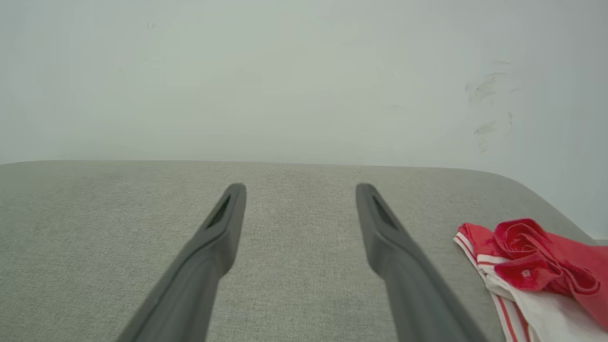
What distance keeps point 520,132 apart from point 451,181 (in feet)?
1.064

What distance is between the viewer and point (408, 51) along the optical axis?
0.580 metres

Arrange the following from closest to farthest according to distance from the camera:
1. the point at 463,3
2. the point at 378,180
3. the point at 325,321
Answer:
1. the point at 325,321
2. the point at 378,180
3. the point at 463,3

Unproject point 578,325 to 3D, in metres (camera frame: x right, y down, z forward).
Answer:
(0.207, 0.117, 0.200)

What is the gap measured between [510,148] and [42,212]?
34.92 inches

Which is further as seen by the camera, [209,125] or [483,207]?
[209,125]

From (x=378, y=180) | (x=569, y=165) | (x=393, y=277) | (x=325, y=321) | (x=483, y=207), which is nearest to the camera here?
(x=393, y=277)

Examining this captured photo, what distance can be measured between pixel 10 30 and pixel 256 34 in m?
0.639

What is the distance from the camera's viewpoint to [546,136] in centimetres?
62.1

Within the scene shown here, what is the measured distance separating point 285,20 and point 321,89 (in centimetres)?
15.9

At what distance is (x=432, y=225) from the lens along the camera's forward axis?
33.6cm

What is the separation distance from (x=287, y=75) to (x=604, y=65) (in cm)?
65.6

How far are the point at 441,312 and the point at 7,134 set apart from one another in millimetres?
1177

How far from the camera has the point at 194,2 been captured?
1.913 feet

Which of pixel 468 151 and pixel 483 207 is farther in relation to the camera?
pixel 468 151

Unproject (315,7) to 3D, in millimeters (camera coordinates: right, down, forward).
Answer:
(22, -333, 566)

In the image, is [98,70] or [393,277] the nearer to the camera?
[393,277]

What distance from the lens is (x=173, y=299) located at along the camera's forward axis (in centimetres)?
6.3

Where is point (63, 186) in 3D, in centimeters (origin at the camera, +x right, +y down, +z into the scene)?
(-39.5, 2.5, 43.4)

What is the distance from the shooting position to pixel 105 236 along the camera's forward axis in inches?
12.26

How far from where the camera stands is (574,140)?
618 mm

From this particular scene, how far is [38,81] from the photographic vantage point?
69.1cm

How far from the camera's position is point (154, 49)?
62.8 centimetres
